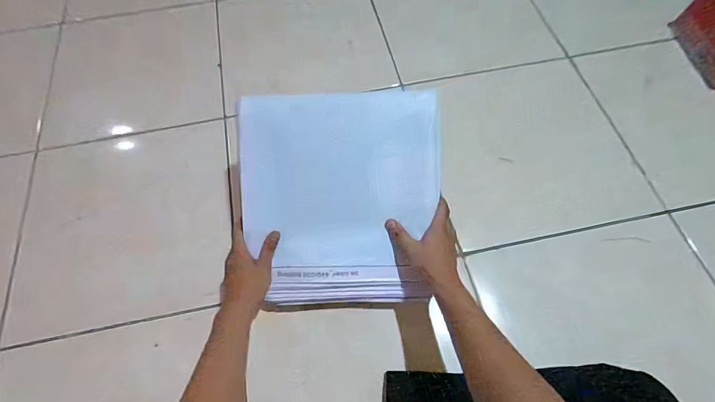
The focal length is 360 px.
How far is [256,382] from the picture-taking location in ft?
1.764

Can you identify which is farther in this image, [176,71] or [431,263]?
[176,71]

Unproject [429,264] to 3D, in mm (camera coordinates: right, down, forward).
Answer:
(103, 91, 518)

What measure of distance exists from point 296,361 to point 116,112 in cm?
73.1

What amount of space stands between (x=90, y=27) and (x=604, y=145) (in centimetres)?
115.4

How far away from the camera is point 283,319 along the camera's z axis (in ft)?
1.901

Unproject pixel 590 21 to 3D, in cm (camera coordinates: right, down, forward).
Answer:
(75.2, -58.2, 119.1)

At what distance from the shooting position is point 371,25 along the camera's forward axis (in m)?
0.902

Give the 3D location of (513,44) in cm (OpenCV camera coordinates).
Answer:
(46.3, -46.5, 108.3)

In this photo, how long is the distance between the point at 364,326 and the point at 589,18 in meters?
1.243

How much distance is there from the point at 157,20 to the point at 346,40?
448 millimetres

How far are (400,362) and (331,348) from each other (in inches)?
4.44

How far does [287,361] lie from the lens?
0.558 m

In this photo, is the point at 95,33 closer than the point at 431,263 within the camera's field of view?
No

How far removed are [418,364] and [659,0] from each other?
1.126 meters

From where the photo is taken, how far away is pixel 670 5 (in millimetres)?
950

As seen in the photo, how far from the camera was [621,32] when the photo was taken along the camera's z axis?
109.6cm

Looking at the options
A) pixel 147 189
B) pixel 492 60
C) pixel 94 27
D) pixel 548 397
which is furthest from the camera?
pixel 492 60

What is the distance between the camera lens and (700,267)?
0.652m

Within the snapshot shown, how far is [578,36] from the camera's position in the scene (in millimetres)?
1227

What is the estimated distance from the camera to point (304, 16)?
836 mm

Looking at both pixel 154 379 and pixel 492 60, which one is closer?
pixel 154 379

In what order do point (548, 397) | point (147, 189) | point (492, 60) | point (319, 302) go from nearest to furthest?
point (548, 397) → point (319, 302) → point (147, 189) → point (492, 60)
